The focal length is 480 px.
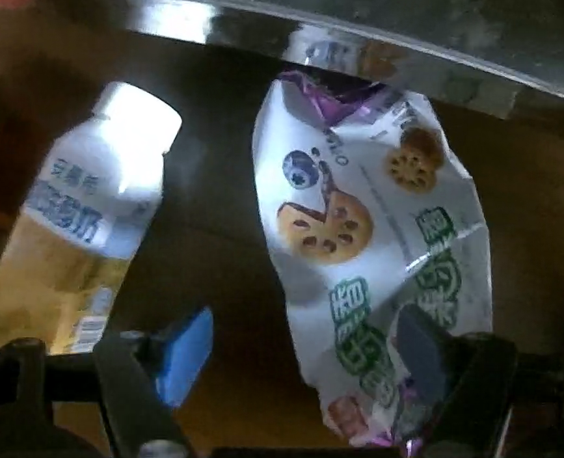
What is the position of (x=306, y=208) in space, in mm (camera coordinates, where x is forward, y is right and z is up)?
(136, 7, 6)

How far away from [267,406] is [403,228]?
11.8 centimetres

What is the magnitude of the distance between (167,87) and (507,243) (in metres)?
0.17

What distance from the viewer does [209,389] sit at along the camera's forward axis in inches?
8.45

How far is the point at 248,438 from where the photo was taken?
8.37 inches

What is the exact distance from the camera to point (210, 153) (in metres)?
0.22

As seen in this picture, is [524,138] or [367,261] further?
[524,138]

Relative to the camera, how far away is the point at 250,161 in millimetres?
215

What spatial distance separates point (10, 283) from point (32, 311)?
0.049 feet

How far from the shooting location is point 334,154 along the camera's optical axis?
0.464ft

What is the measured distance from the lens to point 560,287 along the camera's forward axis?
20.4cm

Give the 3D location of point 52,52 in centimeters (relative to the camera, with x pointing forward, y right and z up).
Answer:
(22.1, -12.2, 9.0)

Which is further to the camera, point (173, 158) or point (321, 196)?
point (173, 158)

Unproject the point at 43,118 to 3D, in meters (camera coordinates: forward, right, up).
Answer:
(0.221, -0.123, 0.055)

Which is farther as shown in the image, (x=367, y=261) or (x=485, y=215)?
(x=485, y=215)

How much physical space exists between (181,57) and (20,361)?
0.17 meters

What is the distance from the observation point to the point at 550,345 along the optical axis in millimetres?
204

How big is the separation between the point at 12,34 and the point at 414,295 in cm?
24.2

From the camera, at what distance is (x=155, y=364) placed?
0.321 feet

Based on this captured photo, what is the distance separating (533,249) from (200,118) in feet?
0.55

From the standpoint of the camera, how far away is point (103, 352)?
8.9cm
